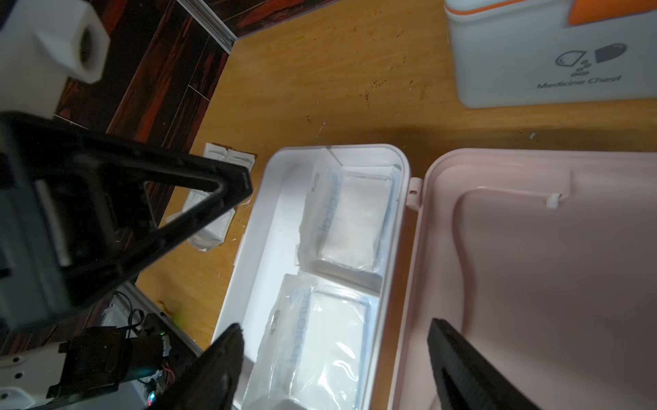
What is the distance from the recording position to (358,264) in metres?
0.194

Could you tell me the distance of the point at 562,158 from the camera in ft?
0.492

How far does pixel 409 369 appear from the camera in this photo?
15.6 cm

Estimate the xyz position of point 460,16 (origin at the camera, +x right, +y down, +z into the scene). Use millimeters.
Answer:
(107, -147, 193)

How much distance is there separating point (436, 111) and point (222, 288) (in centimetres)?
44.2

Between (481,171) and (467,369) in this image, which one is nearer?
(467,369)

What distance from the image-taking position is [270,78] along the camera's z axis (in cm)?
54.4

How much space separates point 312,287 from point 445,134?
9.54 inches

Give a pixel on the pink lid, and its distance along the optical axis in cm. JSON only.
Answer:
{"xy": [533, 266], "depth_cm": 14.9}

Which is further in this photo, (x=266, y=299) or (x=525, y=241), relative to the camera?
(x=266, y=299)

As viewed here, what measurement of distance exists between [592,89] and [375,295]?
0.894 feet

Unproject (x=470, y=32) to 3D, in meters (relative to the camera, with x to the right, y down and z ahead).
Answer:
(0.121, -0.141, 0.202)

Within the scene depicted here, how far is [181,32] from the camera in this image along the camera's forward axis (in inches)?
25.85

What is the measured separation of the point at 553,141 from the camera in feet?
0.783

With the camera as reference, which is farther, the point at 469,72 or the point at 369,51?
the point at 369,51

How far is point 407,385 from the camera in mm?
153

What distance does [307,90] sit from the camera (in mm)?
461

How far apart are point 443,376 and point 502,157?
0.143 metres
